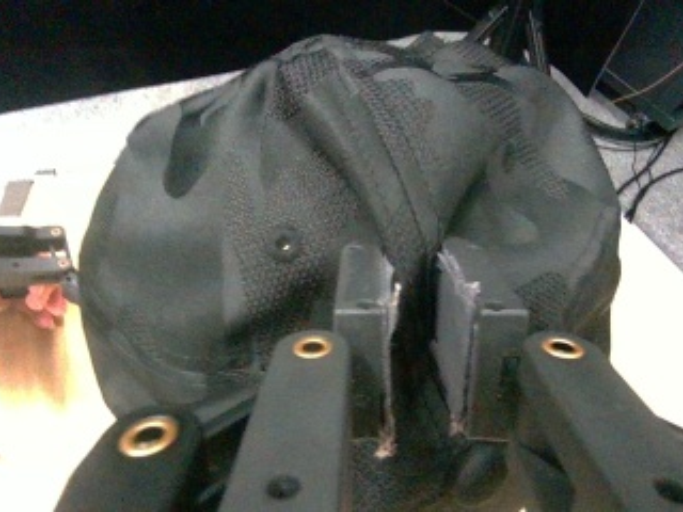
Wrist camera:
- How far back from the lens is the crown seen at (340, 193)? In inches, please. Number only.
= 4.6
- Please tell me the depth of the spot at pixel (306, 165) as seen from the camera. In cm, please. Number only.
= 12.1
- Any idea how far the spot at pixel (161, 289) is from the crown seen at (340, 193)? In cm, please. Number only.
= 6.9
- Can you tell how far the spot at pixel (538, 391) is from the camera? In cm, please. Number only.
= 6.4
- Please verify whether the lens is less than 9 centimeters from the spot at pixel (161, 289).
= no
